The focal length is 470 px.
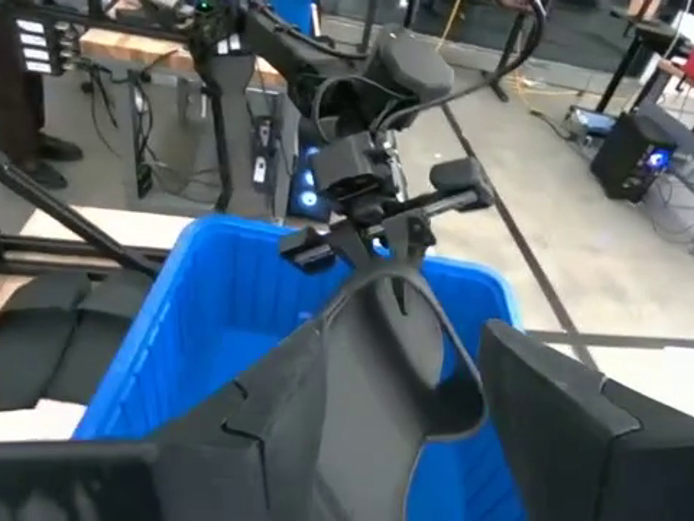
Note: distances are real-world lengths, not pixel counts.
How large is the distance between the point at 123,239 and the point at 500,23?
4.862 meters

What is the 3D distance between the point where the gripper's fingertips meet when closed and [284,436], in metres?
0.050

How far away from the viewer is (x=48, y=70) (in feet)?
5.327

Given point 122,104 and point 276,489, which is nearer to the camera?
point 276,489

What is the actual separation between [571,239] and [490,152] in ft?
3.275

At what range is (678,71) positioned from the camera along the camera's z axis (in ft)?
9.770

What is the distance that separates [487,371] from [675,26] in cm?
430.2

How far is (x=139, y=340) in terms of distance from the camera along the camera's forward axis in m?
0.476

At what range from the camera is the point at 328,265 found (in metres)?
0.447

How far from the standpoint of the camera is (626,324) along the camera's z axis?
2.277m

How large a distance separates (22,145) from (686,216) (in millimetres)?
3954

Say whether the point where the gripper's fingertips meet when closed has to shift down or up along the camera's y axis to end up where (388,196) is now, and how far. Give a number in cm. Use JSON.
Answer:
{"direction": "up", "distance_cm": 7.1}

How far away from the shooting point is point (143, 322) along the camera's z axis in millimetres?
493

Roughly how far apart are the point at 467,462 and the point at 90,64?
1.709 meters

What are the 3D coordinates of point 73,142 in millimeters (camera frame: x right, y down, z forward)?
(-1352, -583, 2384)

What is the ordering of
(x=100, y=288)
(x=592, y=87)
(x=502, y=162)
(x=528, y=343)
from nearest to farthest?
(x=528, y=343) < (x=100, y=288) < (x=502, y=162) < (x=592, y=87)

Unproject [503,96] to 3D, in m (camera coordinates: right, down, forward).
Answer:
(1.510, -1.578, 4.445)

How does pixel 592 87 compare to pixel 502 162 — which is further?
pixel 592 87

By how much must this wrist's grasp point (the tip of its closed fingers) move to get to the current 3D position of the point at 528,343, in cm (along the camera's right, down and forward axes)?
(1.9, -0.2, -1.9)

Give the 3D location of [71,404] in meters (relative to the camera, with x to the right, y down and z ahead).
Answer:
(-0.321, 0.168, 0.564)

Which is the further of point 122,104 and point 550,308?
point 550,308

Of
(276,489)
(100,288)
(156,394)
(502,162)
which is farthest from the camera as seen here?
(502,162)

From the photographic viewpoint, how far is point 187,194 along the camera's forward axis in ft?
6.660

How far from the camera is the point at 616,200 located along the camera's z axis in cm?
326.7

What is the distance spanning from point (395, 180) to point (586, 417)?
345 millimetres

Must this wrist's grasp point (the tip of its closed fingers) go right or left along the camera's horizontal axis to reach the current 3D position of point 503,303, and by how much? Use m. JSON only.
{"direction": "right", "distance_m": 0.197}

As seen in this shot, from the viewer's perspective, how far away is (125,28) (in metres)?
1.580
